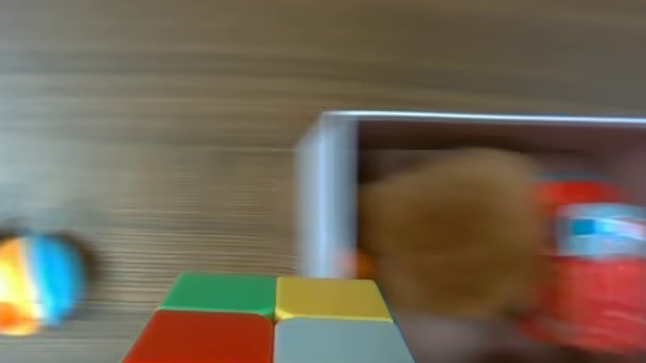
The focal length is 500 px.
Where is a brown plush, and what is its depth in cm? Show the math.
Pixel: (449, 213)
Edge pixels: (360, 234), (543, 234)
Apparent size = 543 - 360 = 183 px
True size ≈ 9.1 cm
Distance from the camera = focal length · true size / apparent size = 500 · 9.1 / 183 = 24.9 cm
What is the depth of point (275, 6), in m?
0.313
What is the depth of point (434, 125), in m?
0.250
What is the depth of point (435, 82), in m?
0.322
